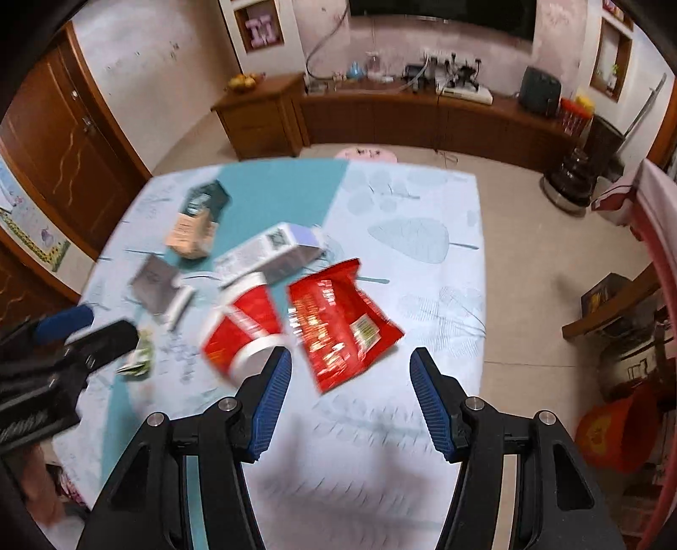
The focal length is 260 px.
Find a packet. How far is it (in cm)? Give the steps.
Pixel: (344, 331)
Endpoints: (314, 273), (366, 369)
Apparent size = √((366 - 314)² + (369 - 273)²) = 109 px
Real size ≈ 9.9 cm
Depth = focal length · real size / apparent size = 260 · 9.9 / 109 = 23.6 cm
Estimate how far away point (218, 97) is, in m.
2.213
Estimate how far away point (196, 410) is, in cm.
21.3
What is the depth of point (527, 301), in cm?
88.3
